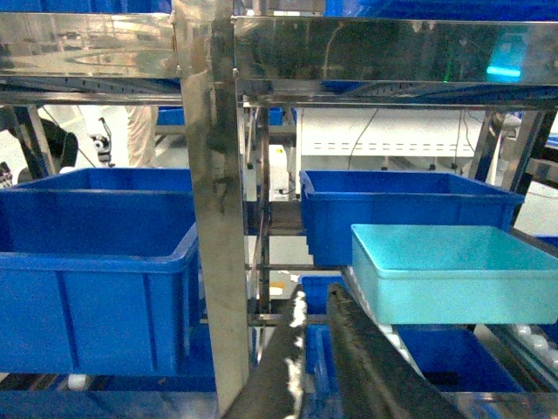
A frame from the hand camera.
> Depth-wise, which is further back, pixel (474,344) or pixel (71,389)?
Pixel (474,344).
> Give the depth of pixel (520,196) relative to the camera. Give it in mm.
Approx. 776 mm.
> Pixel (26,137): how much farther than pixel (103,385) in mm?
Approx. 592 mm.
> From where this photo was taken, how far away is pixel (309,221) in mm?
Approx. 805 mm.
